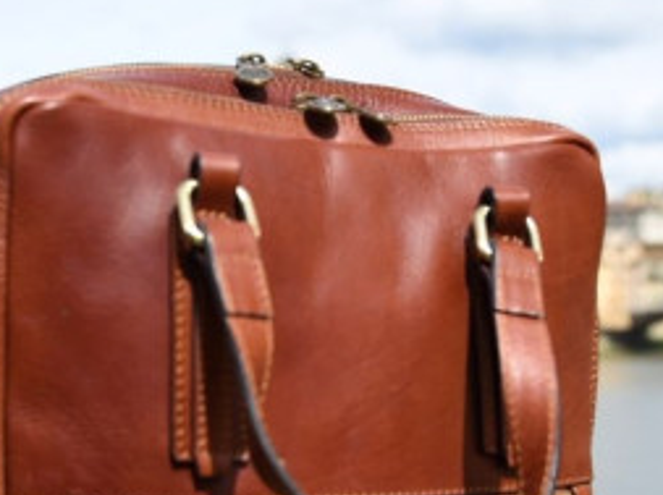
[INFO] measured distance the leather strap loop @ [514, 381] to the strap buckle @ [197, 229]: 152 millimetres
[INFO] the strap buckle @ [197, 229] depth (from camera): 888 millimetres
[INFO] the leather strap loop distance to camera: 950 millimetres
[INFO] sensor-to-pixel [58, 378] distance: 890 millimetres
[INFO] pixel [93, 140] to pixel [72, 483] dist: 129 millimetres
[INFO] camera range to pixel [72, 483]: 890 millimetres
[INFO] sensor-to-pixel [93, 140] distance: 885 millimetres
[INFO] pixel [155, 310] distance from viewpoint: 894 millimetres
